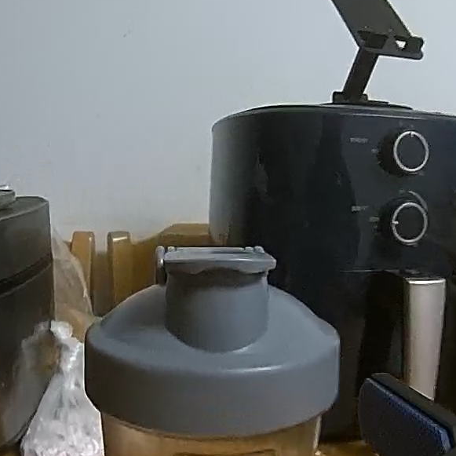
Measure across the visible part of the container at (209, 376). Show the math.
Real size ≈ 8.4 cm
Opposite edges: (86, 381), (330, 404)
Size in the image = √((330 − 86)² + (404 − 381)²) = 245 px
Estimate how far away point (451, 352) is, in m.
0.23
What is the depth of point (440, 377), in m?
0.23
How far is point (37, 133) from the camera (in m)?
0.86
